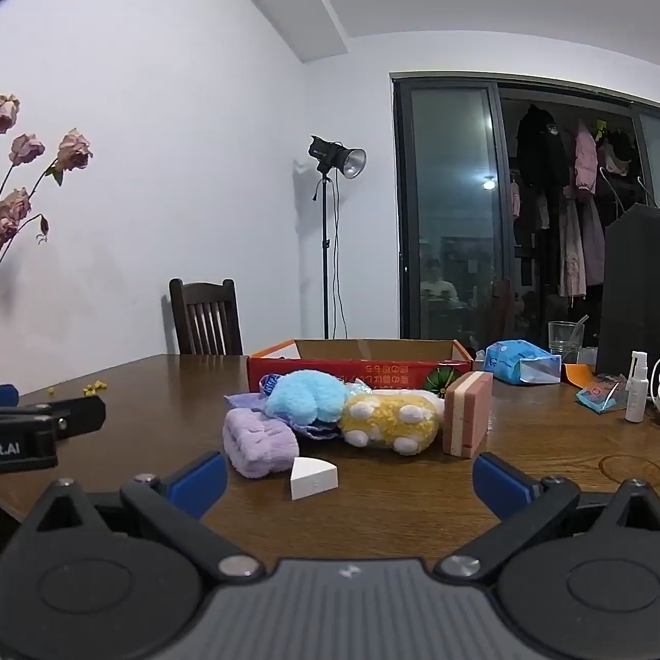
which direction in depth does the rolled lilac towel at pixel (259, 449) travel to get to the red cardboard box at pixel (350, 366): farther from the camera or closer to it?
Farther
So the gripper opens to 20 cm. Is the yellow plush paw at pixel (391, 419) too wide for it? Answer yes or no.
No
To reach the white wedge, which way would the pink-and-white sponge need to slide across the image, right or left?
Left
